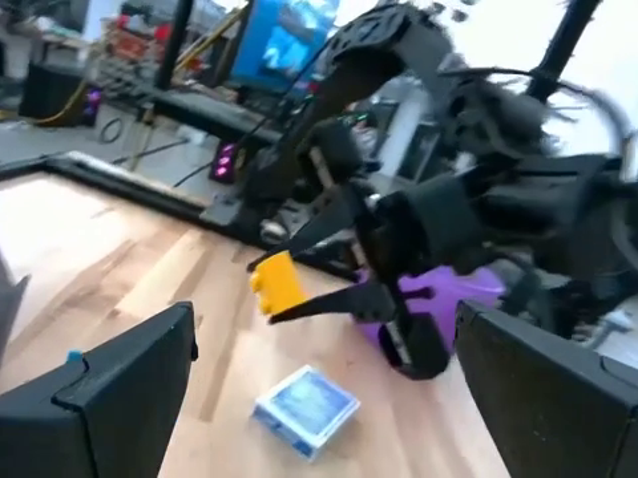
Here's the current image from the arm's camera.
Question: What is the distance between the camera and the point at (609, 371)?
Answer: 7.2 cm.

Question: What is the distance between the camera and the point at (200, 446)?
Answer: 31.7 cm.

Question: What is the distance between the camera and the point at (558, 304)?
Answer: 82.0 cm.

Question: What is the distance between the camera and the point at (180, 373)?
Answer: 9.3 cm.

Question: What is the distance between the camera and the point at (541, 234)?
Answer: 27.2 cm.

